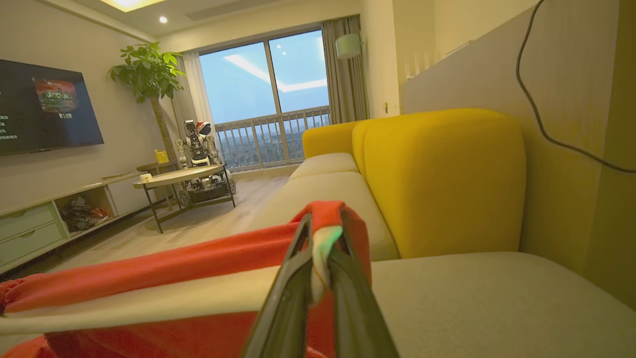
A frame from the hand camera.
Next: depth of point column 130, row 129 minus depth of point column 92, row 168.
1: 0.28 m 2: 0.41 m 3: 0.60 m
2
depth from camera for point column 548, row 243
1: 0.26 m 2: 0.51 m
2
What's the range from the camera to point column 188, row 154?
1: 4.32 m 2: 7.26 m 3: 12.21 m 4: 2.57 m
4
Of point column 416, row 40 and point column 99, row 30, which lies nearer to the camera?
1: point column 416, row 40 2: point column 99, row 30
1
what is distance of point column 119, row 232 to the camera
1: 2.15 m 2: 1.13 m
1
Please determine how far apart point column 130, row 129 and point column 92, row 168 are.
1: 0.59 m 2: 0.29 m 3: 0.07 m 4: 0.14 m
1
